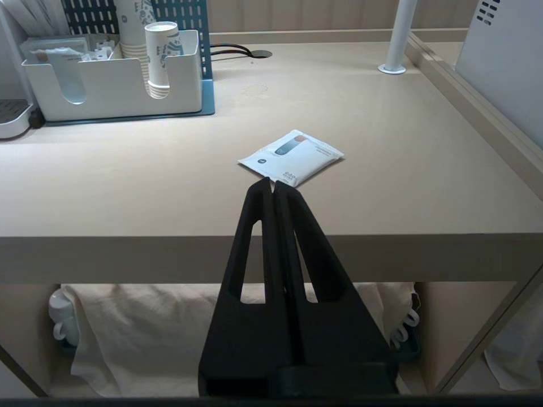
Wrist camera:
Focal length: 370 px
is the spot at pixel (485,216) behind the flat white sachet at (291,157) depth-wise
No
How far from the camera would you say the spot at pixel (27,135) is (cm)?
Approx. 60.4 cm
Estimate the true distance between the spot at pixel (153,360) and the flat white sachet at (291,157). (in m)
Approx. 0.563 m
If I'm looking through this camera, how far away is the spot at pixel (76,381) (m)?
Approx. 0.779 m
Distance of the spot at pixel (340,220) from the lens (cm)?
Approx. 46.3 cm
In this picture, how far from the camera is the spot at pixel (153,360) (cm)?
Approx. 79.5 cm
